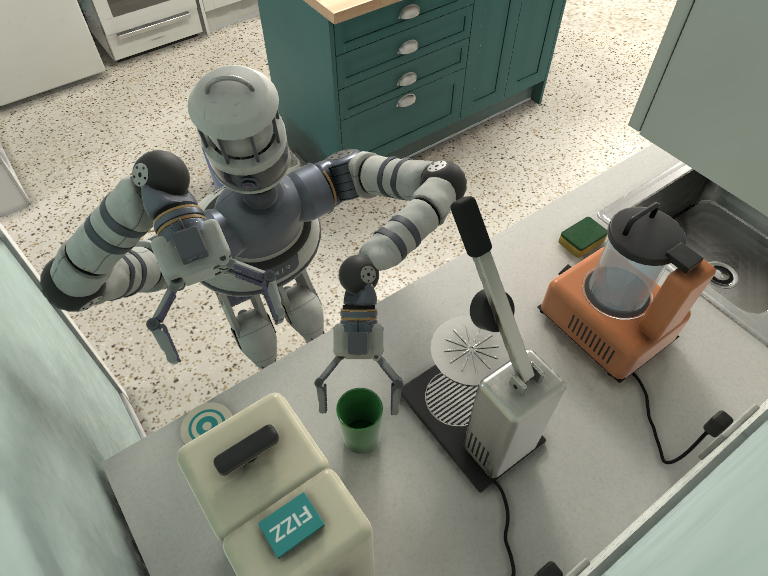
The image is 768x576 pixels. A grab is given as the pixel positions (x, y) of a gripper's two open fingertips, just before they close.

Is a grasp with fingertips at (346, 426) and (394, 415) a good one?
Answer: No

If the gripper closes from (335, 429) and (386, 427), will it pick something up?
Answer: Yes

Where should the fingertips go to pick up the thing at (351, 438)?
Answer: [[339, 438], [386, 427]]

